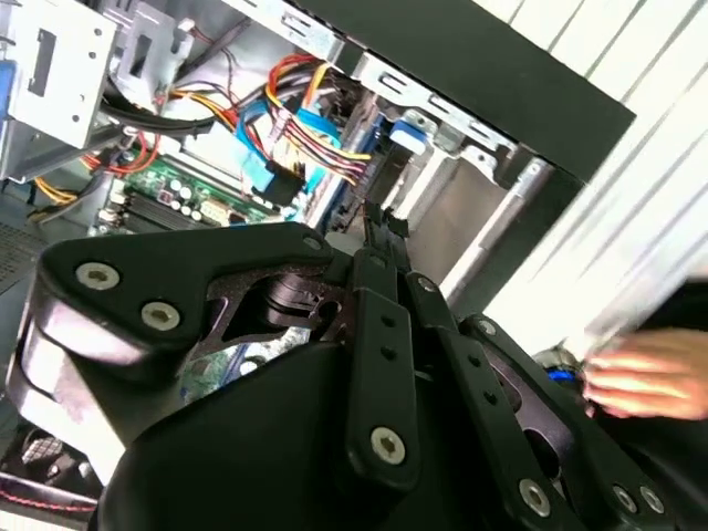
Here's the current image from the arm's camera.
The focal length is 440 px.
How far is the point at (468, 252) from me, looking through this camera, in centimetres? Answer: 22.8
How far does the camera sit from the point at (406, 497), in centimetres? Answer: 6.6
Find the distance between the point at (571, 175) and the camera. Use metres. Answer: 0.204
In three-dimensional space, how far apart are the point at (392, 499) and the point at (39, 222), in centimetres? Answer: 41.0
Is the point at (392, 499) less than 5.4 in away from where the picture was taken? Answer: yes
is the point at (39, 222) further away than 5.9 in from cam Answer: yes
